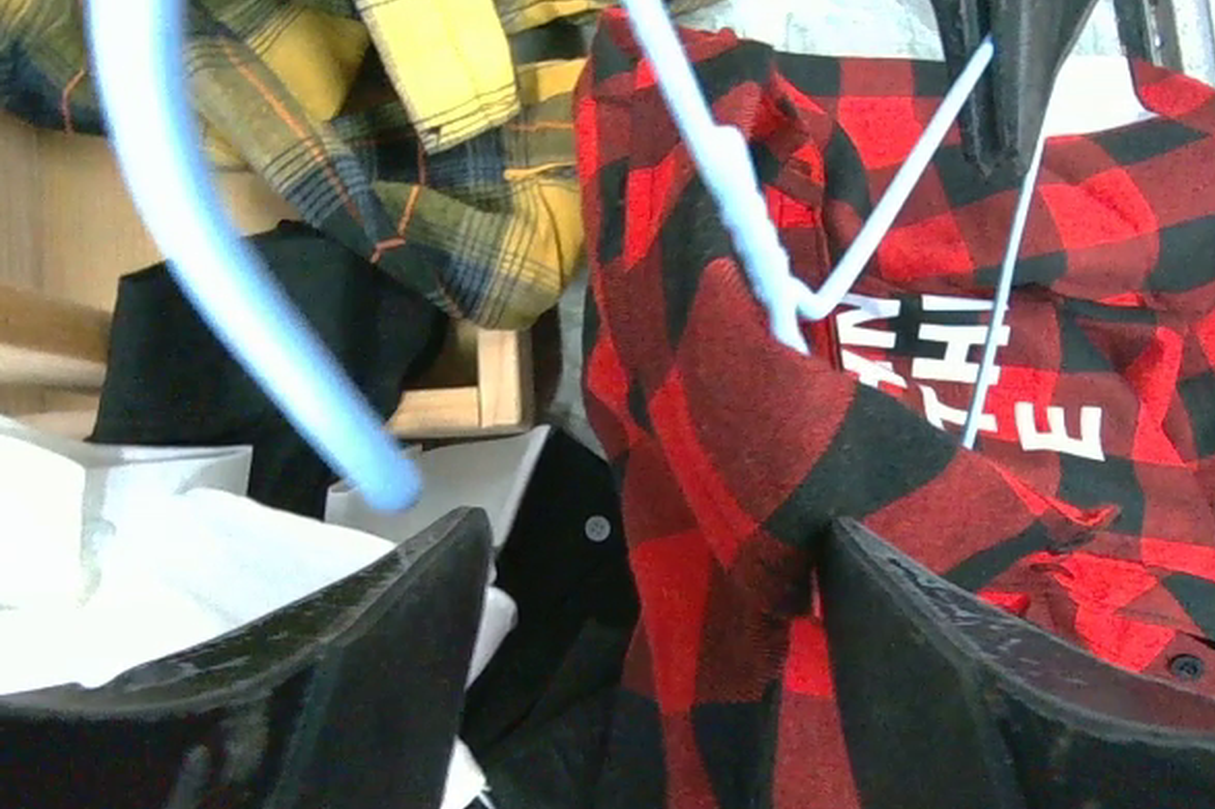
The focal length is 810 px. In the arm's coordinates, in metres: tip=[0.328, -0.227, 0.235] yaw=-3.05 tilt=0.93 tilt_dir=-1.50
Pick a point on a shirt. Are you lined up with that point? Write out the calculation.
Shirt: at (742, 441)
Going straight down, the gripper lands at: (660, 504)
Offset right in the image ≈ 0.013 m
Offset up in the image ≈ 0.016 m
Image right, in the arm's axes = (cos(yaw), sin(yaw)) = (cos(-3.05), sin(-3.05)) = (-0.996, -0.091)
Image up, in the arm's axes = (-sin(yaw), cos(yaw)) = (0.091, -0.996)
Move = offset right × image right + offset up × image up = 0.013 × (-0.996, -0.091) + 0.016 × (0.091, -0.996) = (-0.011, -0.017) m
Target = tip + move = (0.328, -0.227) + (-0.011, -0.017) = (0.317, -0.244) m
Length of the move = √((-0.011)² + (-0.017)²) = 0.02025 m
Lined up (within 0.02 m)? 0.02025 ≥ 0.02, so no
